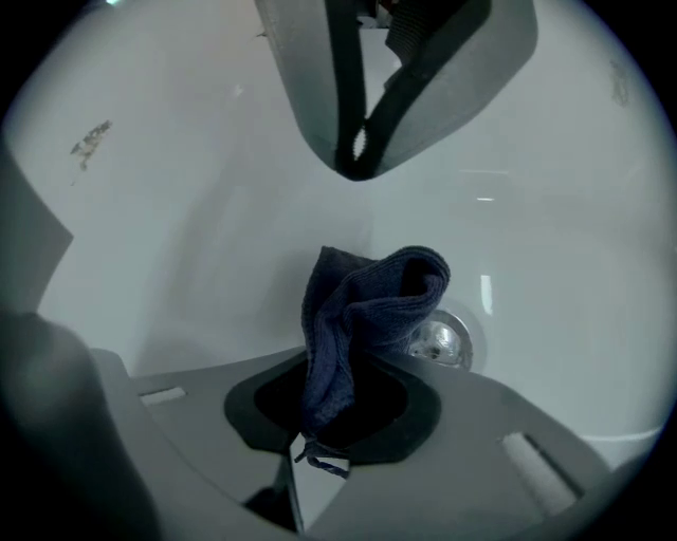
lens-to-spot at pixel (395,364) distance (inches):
3
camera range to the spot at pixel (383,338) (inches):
3
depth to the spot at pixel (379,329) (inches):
3
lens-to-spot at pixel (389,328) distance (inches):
3
